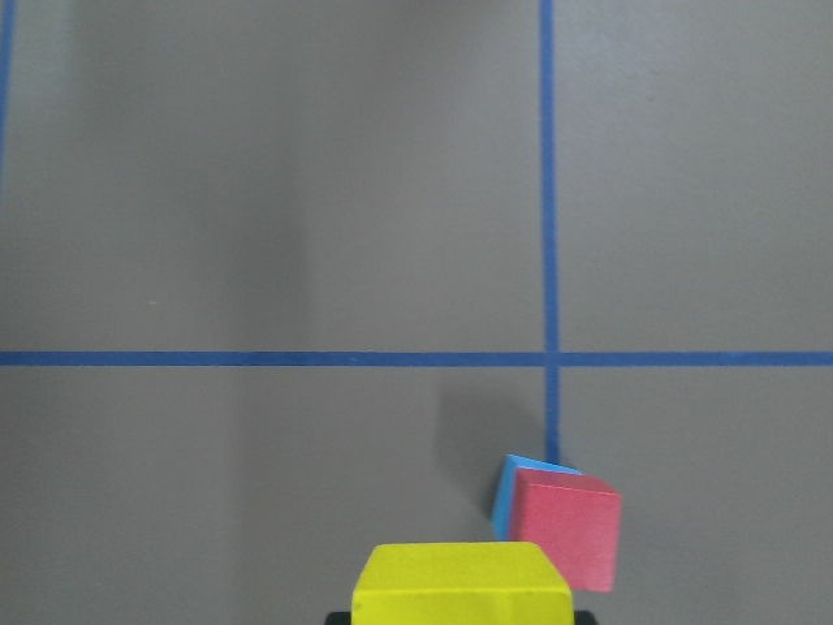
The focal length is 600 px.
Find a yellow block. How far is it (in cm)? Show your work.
Pixel: (423, 582)
Endpoints: (357, 583), (565, 583)
Size in pixels = 565 - 357 = 208 px
Real size ≈ 5.1 cm
Depth = focal length * real size / size in pixels = 600 * 5.1 / 208 = 14.7 cm
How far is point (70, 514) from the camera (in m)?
0.41
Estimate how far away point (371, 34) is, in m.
0.43
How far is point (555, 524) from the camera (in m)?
0.31
